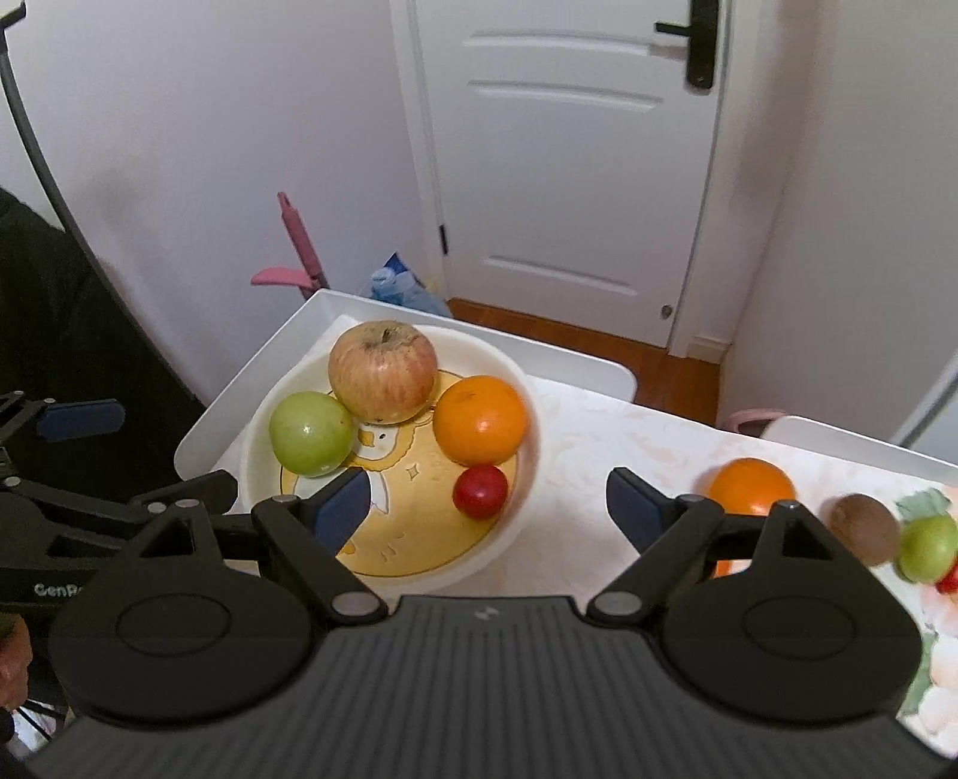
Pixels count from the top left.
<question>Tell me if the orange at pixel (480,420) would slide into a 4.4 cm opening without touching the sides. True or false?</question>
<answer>false</answer>
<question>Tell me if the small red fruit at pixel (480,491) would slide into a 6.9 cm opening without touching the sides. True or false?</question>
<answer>true</answer>
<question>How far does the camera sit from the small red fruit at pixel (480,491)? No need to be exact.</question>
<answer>About 24 cm.</answer>
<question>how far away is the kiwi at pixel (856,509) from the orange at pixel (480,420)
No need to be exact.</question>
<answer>About 26 cm.</answer>
